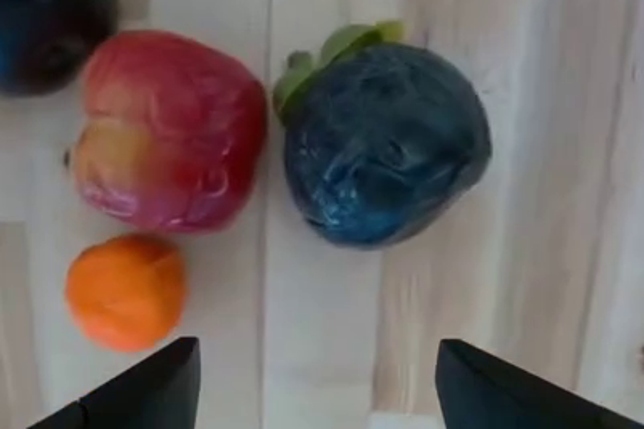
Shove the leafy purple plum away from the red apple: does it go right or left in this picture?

Right.

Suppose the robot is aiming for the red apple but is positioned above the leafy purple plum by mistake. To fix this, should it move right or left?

Left.

